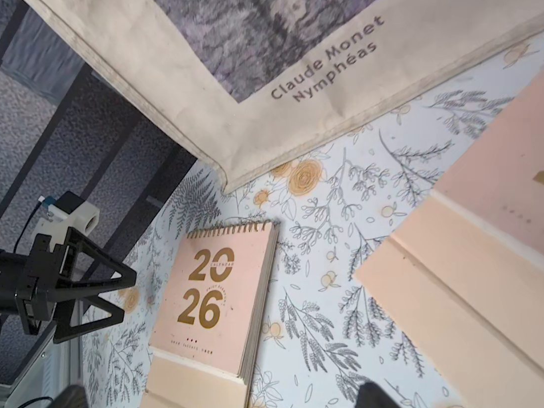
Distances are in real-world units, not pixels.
> Please give distance of the spot at pixel x=13, y=257 from the spot at pixel x=250, y=111.
10.8 in
> Straight-line distance, the spot at pixel x=111, y=14 to the spot at pixel x=355, y=371?
12.8 in
> What is the distance between the camera and the spot at pixel x=348, y=61?
12.0 in
> For the spot at pixel x=111, y=14 and the spot at pixel x=250, y=111, which is farther from the camera?
The spot at pixel x=250, y=111
